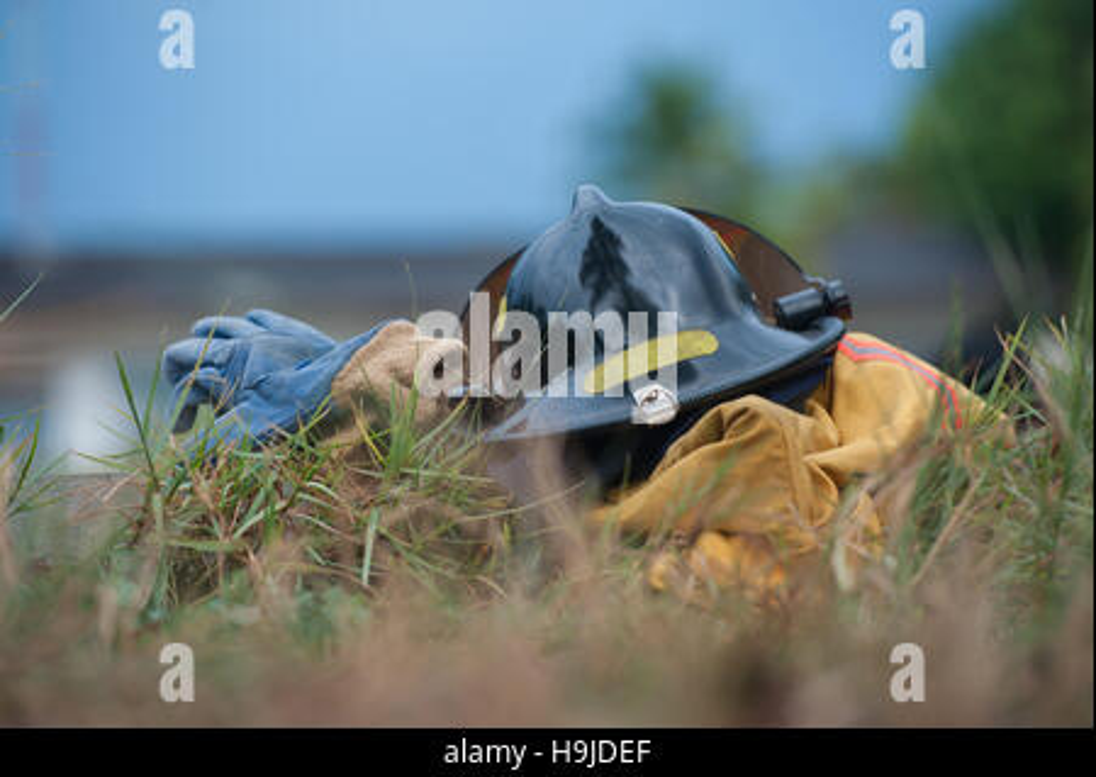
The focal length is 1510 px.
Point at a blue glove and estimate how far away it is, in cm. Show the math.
Pixel: (256, 373)
Endpoints: (174, 383), (386, 322)
Apparent size = √((386 - 174)² + (383 - 322)²) = 221 px
Actual size ≈ 19.7 cm
Distance from the camera = focal length × actual size / apparent size = 1510 × 19.7 / 221 = 134.6 cm
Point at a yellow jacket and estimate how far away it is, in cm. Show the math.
Pixel: (787, 471)
Endpoints: (651, 568), (948, 378)
Apparent size = √((948 - 651)² + (568 - 378)²) = 353 px
Actual size ≈ 25.9 cm
Distance from the camera = focal length × actual size / apparent size = 1510 × 25.9 / 353 = 110.8 cm
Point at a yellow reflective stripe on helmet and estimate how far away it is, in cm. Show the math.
Pixel: (649, 359)
Endpoints: (583, 383), (712, 334)
Apparent size = √((712 - 583)² + (383 - 334)²) = 138 px
Actual size ≈ 11.0 cm
Distance from the camera = focal length × actual size / apparent size = 1510 × 11.0 / 138 = 120.4 cm
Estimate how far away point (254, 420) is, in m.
1.282
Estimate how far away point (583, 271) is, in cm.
127.2
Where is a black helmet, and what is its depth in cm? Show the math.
Pixel: (651, 278)
Endpoints: (466, 322), (846, 303)
Apparent size = √((846 - 466)² + (322 - 303)²) = 380 px
Actual size ≈ 31.8 cm
Distance from the camera = focal length × actual size / apparent size = 1510 × 31.8 / 380 = 126.4 cm
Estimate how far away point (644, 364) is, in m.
1.196
